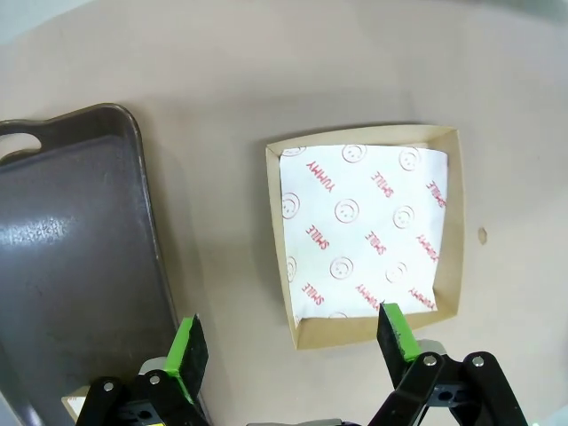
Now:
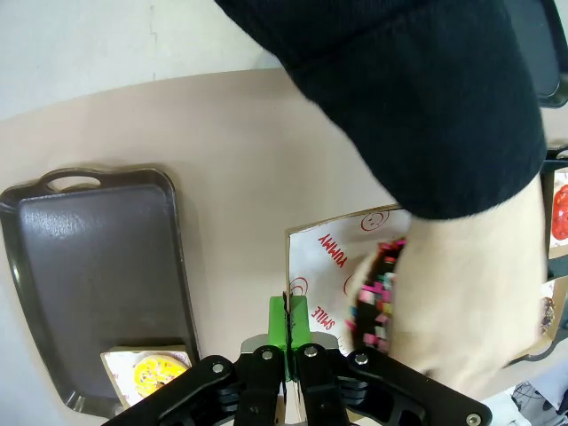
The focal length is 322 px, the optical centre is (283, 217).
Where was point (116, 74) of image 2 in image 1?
out of view
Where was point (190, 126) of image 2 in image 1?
[169, 40]
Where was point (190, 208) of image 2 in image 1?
[171, 168]
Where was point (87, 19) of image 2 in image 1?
out of view
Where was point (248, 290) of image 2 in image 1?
[274, 301]
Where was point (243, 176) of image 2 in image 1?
[257, 109]
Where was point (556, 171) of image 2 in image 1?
out of view
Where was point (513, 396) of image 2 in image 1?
out of view
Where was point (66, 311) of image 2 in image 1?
[19, 335]
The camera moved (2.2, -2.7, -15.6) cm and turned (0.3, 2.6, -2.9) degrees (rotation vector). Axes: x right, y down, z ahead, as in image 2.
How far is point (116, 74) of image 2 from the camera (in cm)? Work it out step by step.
Same point in image 1: out of view, so can't triangulate
Depth by eye ≈ 33.6 cm
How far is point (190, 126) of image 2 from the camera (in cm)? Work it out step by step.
Same point in image 1: (169, 40)
Lens distortion: too large to triangulate
Depth by eye ≈ 35.3 cm
